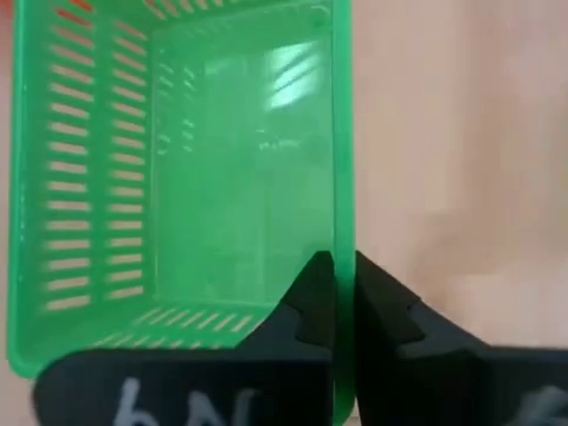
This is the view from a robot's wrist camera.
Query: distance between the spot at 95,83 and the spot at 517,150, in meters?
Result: 0.296 meters
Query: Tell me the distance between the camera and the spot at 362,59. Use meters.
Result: 0.268 meters
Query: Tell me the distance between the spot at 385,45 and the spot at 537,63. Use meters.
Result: 0.139 meters
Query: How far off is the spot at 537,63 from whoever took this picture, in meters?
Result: 0.304 meters
